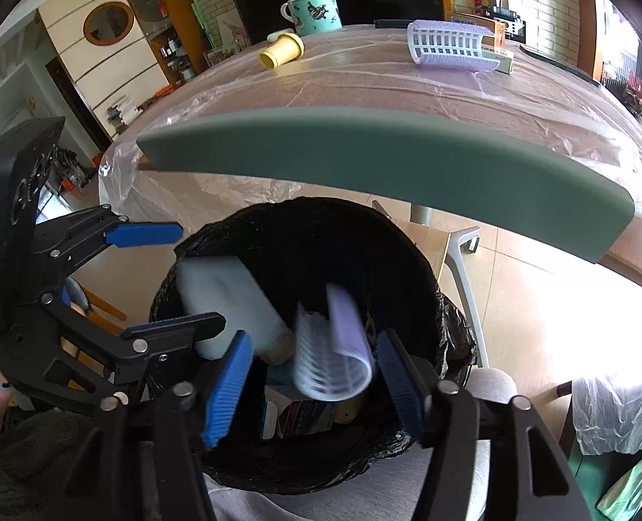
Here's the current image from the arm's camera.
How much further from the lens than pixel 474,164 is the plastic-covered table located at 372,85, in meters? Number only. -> 0.070
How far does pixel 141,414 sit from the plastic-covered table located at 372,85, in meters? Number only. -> 0.208
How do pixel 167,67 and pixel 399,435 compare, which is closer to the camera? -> pixel 399,435
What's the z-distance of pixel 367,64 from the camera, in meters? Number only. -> 0.178
